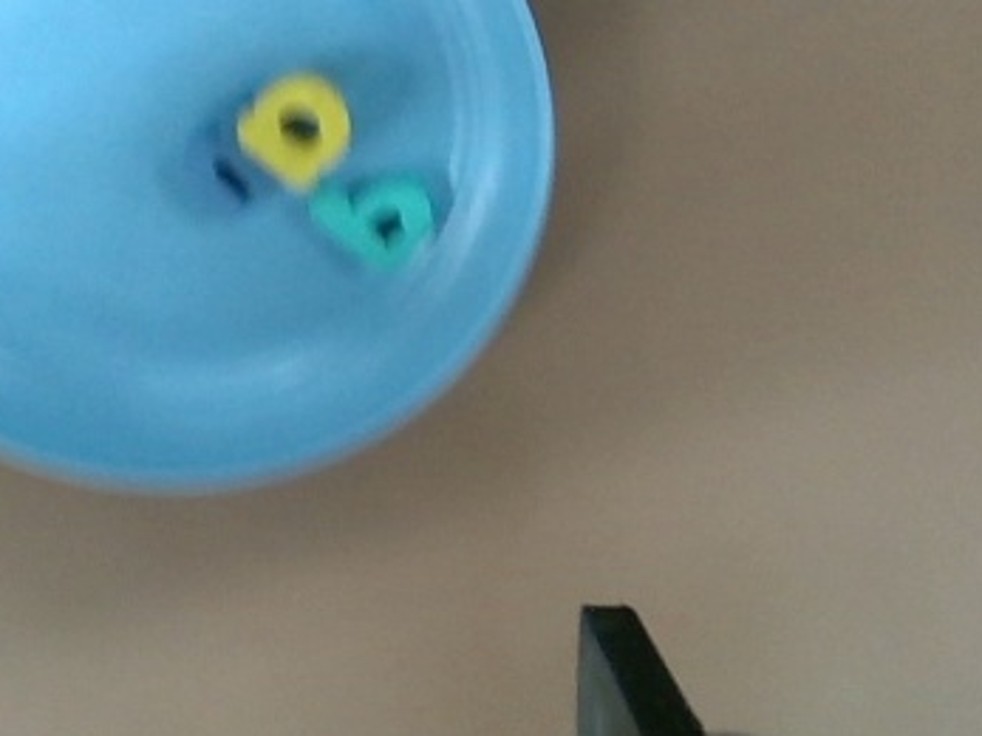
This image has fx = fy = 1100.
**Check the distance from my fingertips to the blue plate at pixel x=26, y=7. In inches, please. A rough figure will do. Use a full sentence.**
The separation between the fingertips and the blue plate measures 7 inches.

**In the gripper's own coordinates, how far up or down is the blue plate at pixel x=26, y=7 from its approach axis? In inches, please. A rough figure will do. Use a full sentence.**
The up/down move of the end effector in its own frame that lines it up with the blue plate at pixel x=26, y=7 is 4 inches up.

